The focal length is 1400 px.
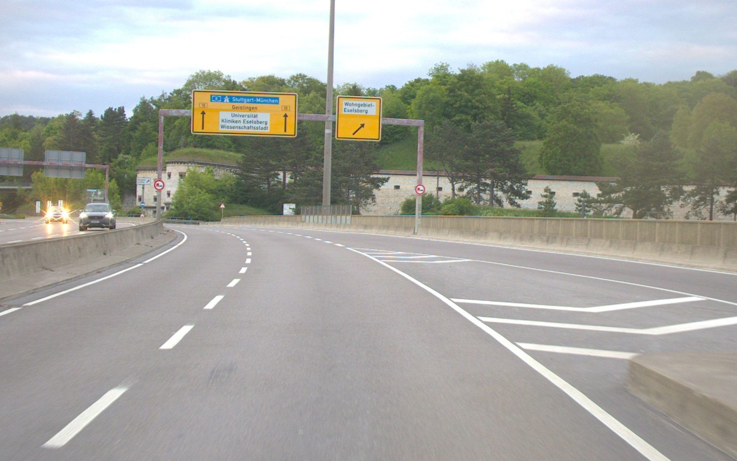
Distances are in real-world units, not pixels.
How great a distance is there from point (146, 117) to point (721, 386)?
224 feet

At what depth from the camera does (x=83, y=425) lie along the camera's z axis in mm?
9918

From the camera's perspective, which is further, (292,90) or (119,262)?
(292,90)

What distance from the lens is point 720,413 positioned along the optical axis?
30.3ft

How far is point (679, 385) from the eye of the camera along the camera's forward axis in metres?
10.3

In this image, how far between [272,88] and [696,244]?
41022mm

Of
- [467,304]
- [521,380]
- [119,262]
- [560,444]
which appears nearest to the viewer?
[560,444]

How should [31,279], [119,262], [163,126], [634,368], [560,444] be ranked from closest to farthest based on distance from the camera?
[560,444], [634,368], [31,279], [119,262], [163,126]

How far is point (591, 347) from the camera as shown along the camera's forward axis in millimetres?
15567

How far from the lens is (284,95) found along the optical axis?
77.1 meters

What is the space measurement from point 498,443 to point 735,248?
28615mm

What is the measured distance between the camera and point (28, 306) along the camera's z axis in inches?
845

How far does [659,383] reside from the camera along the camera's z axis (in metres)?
11.0

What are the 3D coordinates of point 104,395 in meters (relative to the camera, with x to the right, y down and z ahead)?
(-2.17, 1.35, 11.55)

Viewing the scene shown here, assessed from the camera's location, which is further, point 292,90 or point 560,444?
point 292,90

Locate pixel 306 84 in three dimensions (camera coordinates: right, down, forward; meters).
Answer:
(-3.40, -7.99, 77.29)

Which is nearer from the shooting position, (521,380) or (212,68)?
(521,380)

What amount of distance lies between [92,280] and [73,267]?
2.52 m

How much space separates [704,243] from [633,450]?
30.9 metres

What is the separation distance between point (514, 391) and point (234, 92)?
2605 inches

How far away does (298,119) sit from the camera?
77.3 meters

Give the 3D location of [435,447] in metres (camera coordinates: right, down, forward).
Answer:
(0.44, 1.40, 9.13)

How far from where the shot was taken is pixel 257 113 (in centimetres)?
7702
